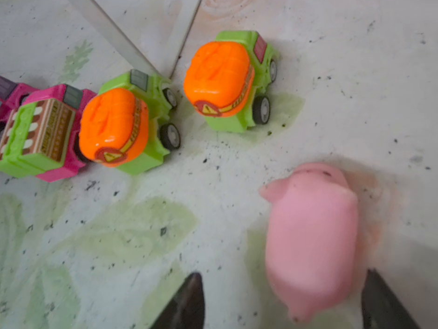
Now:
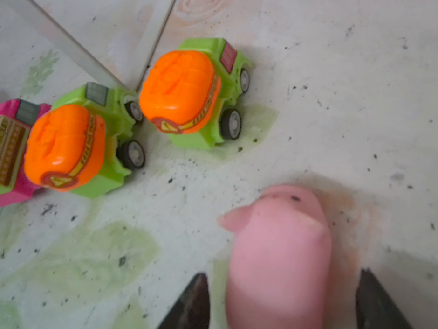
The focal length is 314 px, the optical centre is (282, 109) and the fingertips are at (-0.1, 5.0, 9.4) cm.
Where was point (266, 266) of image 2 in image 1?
[302, 230]
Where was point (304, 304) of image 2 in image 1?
[336, 263]
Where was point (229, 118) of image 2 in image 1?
[260, 104]
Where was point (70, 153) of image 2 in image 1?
[121, 131]
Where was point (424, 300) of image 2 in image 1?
out of view
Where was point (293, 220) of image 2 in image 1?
[328, 190]
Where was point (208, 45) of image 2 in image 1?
[243, 37]
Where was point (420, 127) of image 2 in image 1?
out of view
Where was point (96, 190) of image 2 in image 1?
[138, 167]
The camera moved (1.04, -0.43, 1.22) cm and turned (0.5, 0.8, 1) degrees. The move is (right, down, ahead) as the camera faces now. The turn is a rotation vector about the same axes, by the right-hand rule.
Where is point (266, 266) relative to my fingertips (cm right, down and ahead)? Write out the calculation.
In image 1: (302, 230)
Lens distortion: small
With the camera's turn undone = (302, 230) rotated by (-0.5, -0.8, -1) degrees = (300, 233)
Parallax in x = 300 - 266 = 34 px
Pixels from centre = 300 - 282 = 18 px
Depth = (focal length * move right - pixels from centre * move ahead) / parallax = (314 * 1.04 - 18 * 1.22) / 34 = (326.56 - 21.96) / 34 = 304.6 / 34 = 9.0 cm
Right of the camera ~ -0.5 cm
Down from the camera ~ 4.2 cm
From the fingertips = (right, down, depth) - fingertips = (-0.5, 4.2, 9.0) - (-0.1, 5.0, 9.4) = (-0.4, -0.8, -0.4) cm
Between the fingers? yes
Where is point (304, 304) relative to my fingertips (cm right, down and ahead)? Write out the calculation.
In image 1: (336, 263)
Lens distortion: small
With the camera's turn undone = (336, 263) rotated by (-0.5, -0.8, -1) degrees = (334, 265)
Parallax in y = 265 - 304 = -39 px
Pixels from centre = 265 - 109 = 156 px
Depth = (focal length * move down - pixels from centre * move ahead) / parallax = (314 * (-0.43) - 156 * 1.22) / (-39) = (-135.02 - 190.32) / (-39) = -325.34 / (-39) = 8.3 cm
Right of the camera ~ 0.6 cm
Down from the camera ~ 4.8 cm
From the fingertips = (right, down, depth) - fingertips = (0.6, 4.8, 8.3) - (-0.1, 5.0, 9.4) = (0.7, -0.2, -1.1) cm
Between the fingers? yes
